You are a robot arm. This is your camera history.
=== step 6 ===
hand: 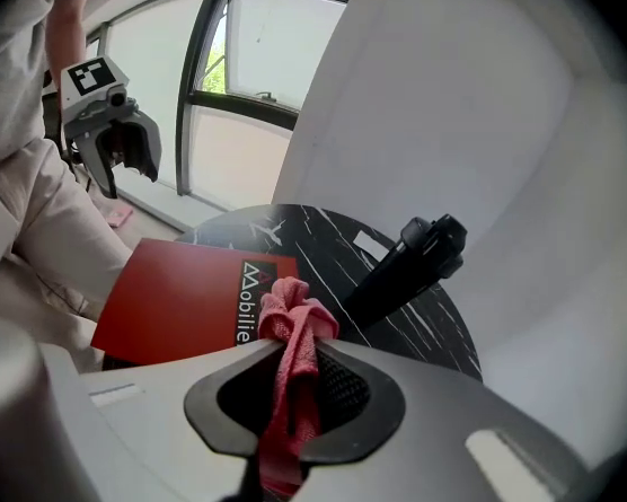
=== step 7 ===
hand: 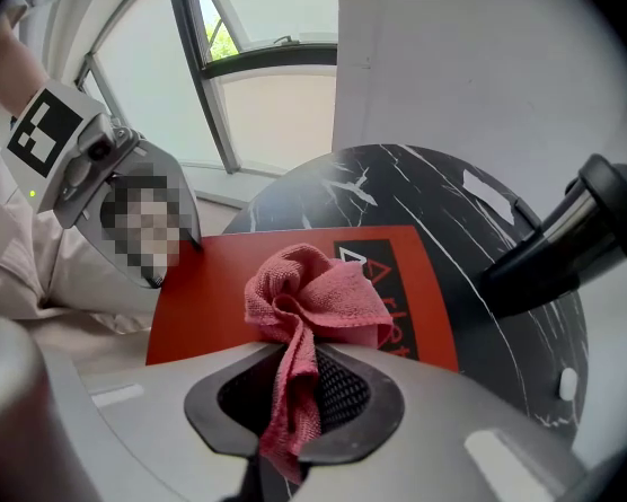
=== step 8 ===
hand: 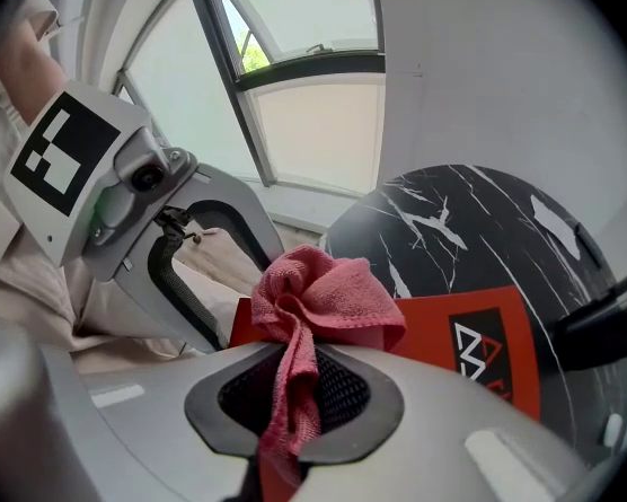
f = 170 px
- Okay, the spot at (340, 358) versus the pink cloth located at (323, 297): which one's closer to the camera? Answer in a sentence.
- Between the pink cloth located at (323, 297) and the spot at (340, 358), the nearer to the camera turns out to be the spot at (340, 358).
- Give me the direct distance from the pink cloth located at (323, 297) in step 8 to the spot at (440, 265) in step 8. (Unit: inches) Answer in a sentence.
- The spot at (440, 265) in step 8 lies at a distance from the pink cloth located at (323, 297) in step 8 of about 6 inches.
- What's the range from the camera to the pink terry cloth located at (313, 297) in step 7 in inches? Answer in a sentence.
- Measured from the camera, the pink terry cloth located at (313, 297) in step 7 is 4 inches away.
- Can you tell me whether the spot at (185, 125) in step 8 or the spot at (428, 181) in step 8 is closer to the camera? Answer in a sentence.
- Checking the spot at (185, 125) in step 8 against the spot at (428, 181) in step 8, the one with less depth is the spot at (428, 181) in step 8.
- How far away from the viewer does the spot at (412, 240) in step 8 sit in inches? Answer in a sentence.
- The spot at (412, 240) in step 8 appears at a camera distance of 8 inches.
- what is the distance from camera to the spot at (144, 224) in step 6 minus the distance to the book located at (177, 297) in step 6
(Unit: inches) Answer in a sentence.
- Depth-wise, the spot at (144, 224) in step 6 exceeds the book located at (177, 297) in step 6 by 31 inches.
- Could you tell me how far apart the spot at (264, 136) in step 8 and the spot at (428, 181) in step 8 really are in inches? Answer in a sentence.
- distance from the spot at (264, 136) in step 8 to the spot at (428, 181) in step 8 is roughly 49 inches
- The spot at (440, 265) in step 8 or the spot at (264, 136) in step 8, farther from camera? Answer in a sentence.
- Between the spot at (440, 265) in step 8 and the spot at (264, 136) in step 8, the one lying at greater depth is the spot at (264, 136) in step 8.
